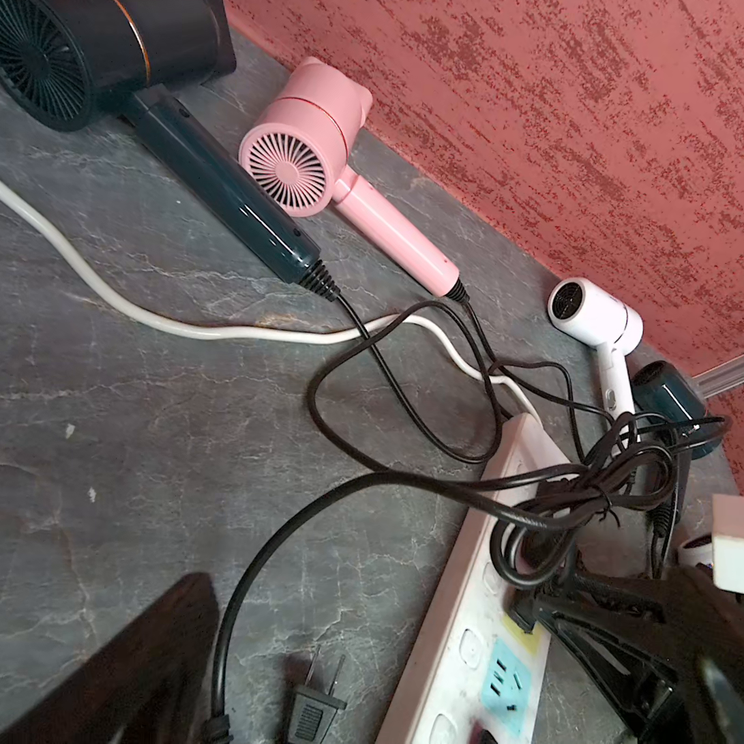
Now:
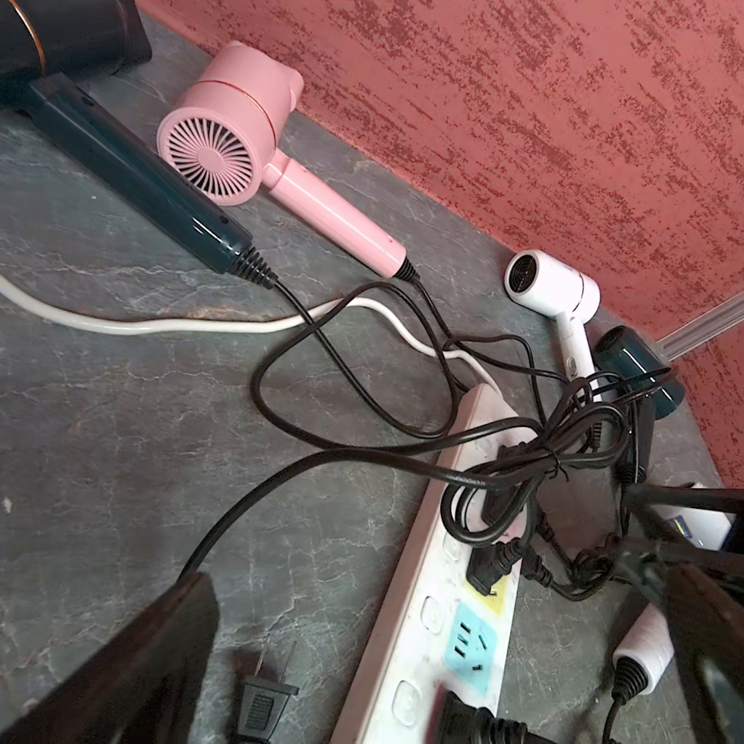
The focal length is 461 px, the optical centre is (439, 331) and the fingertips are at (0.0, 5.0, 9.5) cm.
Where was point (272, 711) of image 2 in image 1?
[321, 723]
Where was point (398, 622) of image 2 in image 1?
[438, 653]
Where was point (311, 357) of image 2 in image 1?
[364, 371]
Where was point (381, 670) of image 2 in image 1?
[420, 700]
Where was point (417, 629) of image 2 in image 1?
[455, 661]
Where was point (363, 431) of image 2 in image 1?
[409, 448]
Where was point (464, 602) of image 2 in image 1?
[501, 638]
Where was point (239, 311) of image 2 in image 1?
[301, 321]
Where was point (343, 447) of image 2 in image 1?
[392, 470]
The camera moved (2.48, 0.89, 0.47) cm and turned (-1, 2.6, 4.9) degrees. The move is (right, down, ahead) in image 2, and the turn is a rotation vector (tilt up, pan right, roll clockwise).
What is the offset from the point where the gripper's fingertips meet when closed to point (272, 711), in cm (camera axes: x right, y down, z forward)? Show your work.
Same point in image 1: (321, 723)
Lens distortion: small
With the camera's turn undone = (321, 723) rotated by (1, -2.6, -4.9) degrees = (334, 723)
Disparity in x = 334 - 272 = 62 px
Pixels from centre = 334 - 439 = -105 px
Depth = (focal length * move right - pixels from centre * move ahead) / disparity = (461 * 2.48 - (-105) * 0.47) / 62 = (1143.28 - (-49.35)) / 62 = 1192.63 / 62 = 19.2 cm
Right of the camera ~ -7.0 cm
Down from the camera ~ 14.9 cm
From the fingertips = (right, down, depth) - fingertips = (-7.0, 14.9, 19.2) - (0.0, 5.0, 9.5) = (-7.0, 9.9, 9.7) cm
Between the fingers? no
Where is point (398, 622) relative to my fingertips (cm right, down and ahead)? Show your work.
Same point in image 1: (438, 653)
Lens distortion: small
With the camera's turn undone = (438, 653) rotated by (1, -2.6, -4.9) degrees = (444, 641)
Disparity in x = 444 - 398 = 46 px
Pixels from centre = 444 - 439 = 5 px
Depth = (focal length * move right - pixels from centre * move ahead) / disparity = (461 * 2.48 - 5 * 0.47) / 46 = (1143.28 - 2.35) / 46 = 1140.93 / 46 = 24.8 cm
Right of the camera ~ -2.2 cm
Down from the camera ~ 14.7 cm
From the fingertips = (right, down, depth) - fingertips = (-2.2, 14.7, 24.8) - (0.0, 5.0, 9.5) = (-2.2, 9.7, 15.3) cm
Between the fingers? no
